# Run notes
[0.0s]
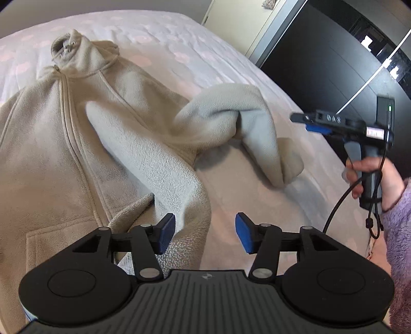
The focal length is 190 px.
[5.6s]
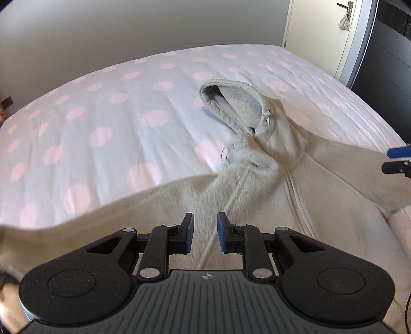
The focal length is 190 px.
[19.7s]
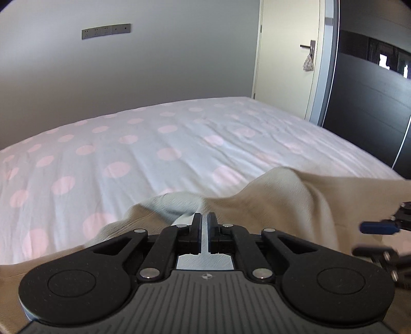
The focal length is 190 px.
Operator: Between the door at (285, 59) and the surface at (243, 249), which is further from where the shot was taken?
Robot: the door at (285, 59)
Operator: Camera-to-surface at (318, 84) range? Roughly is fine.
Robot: 1516 millimeters
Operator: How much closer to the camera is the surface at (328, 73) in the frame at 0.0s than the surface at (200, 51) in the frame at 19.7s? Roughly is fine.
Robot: 342 millimeters
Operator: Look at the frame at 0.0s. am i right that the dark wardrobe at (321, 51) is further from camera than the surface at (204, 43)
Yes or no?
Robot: yes
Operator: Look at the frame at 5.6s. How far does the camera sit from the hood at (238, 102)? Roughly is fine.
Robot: 405 millimeters
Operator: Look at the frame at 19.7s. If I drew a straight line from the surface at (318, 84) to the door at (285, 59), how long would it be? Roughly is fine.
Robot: 495 millimeters
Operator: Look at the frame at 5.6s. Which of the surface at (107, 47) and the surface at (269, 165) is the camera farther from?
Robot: the surface at (107, 47)
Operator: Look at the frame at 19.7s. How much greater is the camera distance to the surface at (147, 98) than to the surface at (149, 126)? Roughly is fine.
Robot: 936 millimeters
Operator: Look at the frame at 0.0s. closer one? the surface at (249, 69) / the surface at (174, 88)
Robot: the surface at (174, 88)
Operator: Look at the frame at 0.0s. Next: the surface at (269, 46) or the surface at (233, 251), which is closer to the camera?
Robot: the surface at (233, 251)
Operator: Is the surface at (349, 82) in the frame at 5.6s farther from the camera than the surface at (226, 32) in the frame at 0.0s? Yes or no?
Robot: no
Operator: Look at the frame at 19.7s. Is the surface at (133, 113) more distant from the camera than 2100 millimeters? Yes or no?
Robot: no
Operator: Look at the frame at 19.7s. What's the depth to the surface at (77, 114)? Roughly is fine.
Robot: 1329 millimeters
